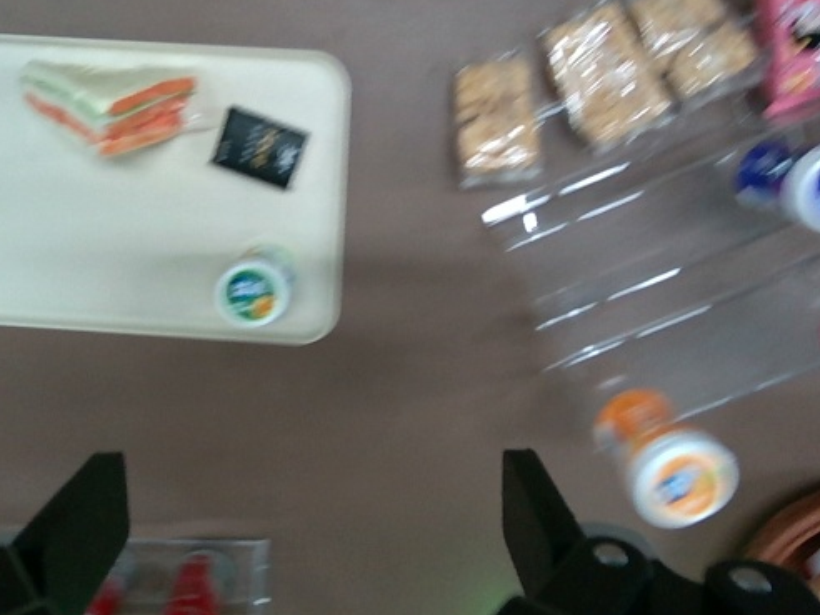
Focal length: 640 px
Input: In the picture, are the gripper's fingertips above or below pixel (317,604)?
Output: Above.
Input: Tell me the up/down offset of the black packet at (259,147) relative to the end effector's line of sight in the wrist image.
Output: 3.1 inches up.
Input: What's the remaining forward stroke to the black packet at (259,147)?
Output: Approximately 16.1 inches.
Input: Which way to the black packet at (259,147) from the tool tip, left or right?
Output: Left.
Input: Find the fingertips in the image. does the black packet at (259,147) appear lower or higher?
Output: Higher.
